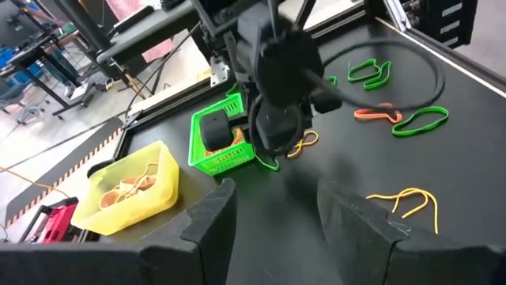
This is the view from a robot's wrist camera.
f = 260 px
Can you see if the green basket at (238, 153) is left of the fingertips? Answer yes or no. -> yes
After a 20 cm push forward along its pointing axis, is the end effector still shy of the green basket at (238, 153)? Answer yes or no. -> yes
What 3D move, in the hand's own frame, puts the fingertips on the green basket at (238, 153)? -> 4.0 cm to the left, 10.8 cm down, 30.7 cm forward
